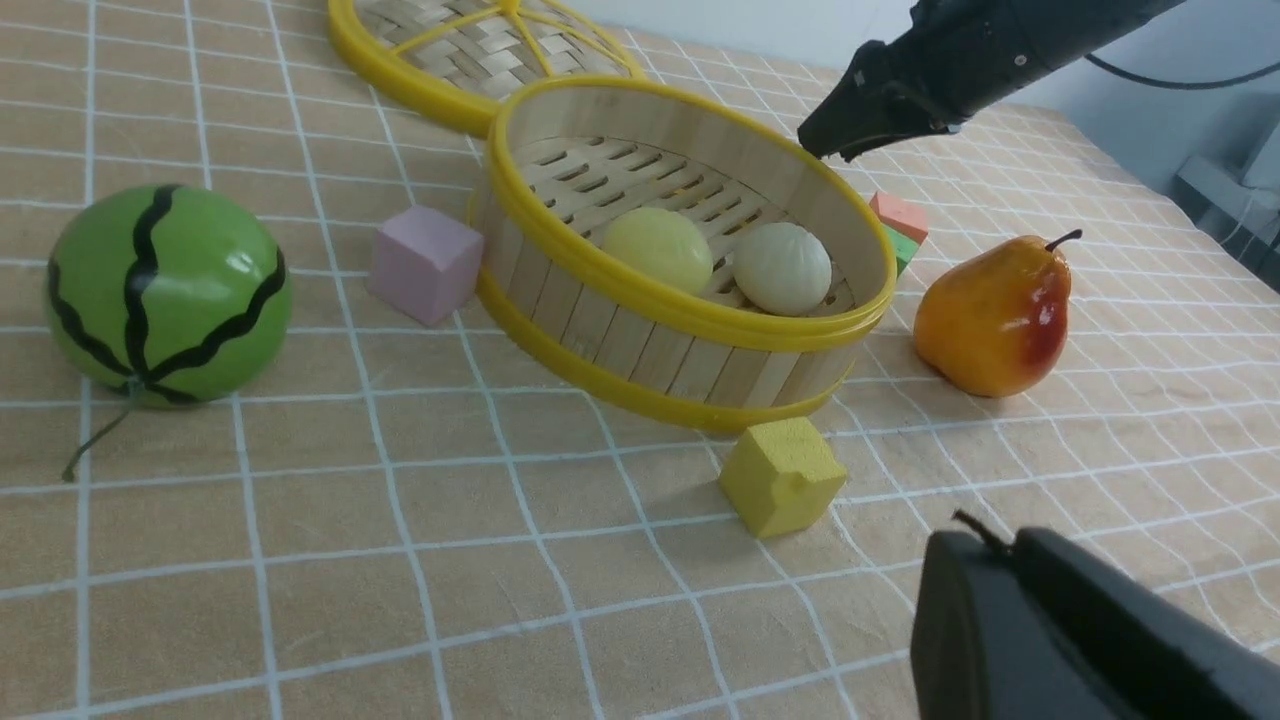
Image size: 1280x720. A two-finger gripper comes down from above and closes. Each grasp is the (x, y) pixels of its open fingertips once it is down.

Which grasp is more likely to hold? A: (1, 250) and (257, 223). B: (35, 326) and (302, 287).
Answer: B

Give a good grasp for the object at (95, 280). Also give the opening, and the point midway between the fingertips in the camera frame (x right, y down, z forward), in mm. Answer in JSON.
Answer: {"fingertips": [[19, 320], [309, 287]], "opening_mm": 89, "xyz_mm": [-156, -23, 303]}

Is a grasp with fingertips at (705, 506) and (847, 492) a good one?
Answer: Yes

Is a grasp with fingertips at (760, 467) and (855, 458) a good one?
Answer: No

